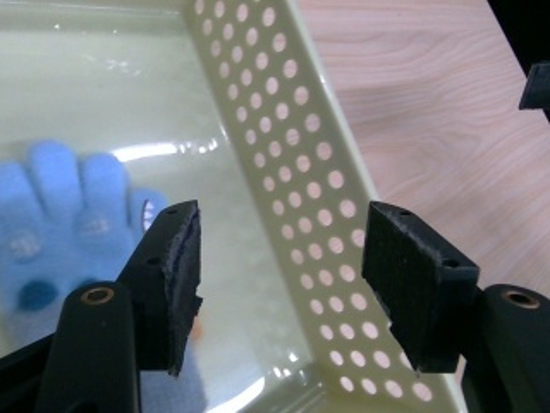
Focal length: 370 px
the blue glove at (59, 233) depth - 6.0in
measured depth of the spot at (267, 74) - 7.9in
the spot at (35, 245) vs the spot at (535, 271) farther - The spot at (535, 271)
